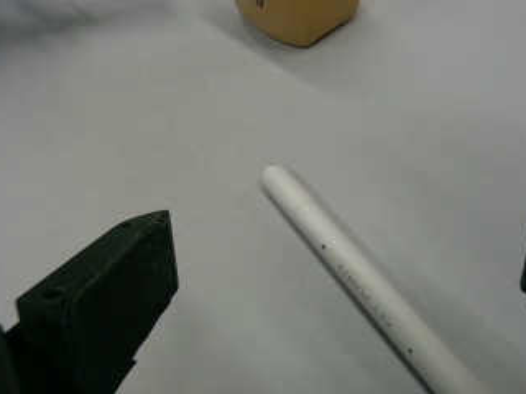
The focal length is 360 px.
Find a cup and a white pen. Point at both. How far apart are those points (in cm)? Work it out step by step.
Cup: at (299, 17), depth ≈ 20.0 cm
White pen: at (354, 271), depth ≈ 13.2 cm
Difference across the image ≈ 13.1 cm
Depth difference = 20.0 - 13.2 = 6.8 cm
Distance = √(difference across the image² + depth difference²) = √(13.1² + 6.8²) = 14.8 cm
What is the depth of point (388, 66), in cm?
20.4
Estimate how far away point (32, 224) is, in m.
0.171
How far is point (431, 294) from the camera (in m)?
0.135
